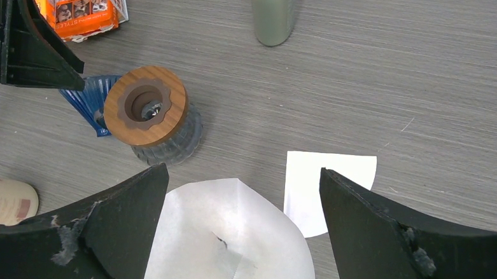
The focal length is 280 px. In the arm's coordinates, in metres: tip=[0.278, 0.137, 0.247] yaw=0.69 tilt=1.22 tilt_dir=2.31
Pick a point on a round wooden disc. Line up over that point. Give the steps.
Round wooden disc: at (135, 137)
Going straight down, the gripper lands at: (269, 212)
Gap right in the picture ≈ -0.140 m
Gap up in the picture ≈ 0.072 m
Picture right, in the arm's axes = (cos(yaw), sin(yaw)) = (cos(0.69), sin(0.69)) = (0.771, 0.637)
Picture up, in the arm's axes = (-sin(yaw), cos(yaw)) = (-0.637, 0.771)
Move = gap right · picture right + gap up · picture up = -0.140 · (0.771, 0.637) + 0.072 · (-0.637, 0.771) = (-0.154, -0.034) m
Target = tip + move = (0.278, 0.137) + (-0.154, -0.034) = (0.124, 0.103) m
Distance to move = √((-0.154)² + (-0.034)²) = 0.158 m
Lined up already (within 0.02 m)? 0.158 ≥ 0.02, so no
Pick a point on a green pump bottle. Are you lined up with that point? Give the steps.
Green pump bottle: at (274, 32)
Going straight down, the gripper lands at: (269, 212)
Gap right in the picture ≈ 0.016 m
Gap up in the picture ≈ 0.257 m
Picture right, in the arm's axes = (cos(yaw), sin(yaw)) = (cos(0.69), sin(0.69)) = (0.771, 0.637)
Picture up, in the arm's axes = (-sin(yaw), cos(yaw)) = (-0.637, 0.771)
Move = gap right · picture right + gap up · picture up = 0.016 · (0.771, 0.637) + 0.257 · (-0.637, 0.771) = (-0.151, 0.208) m
Target = tip + move = (0.278, 0.137) + (-0.151, 0.208) = (0.127, 0.345) m
Distance to move = √((-0.151)² + 0.208²) = 0.257 m
Lined up (within 0.02 m)? 0.257 ≥ 0.02, so no
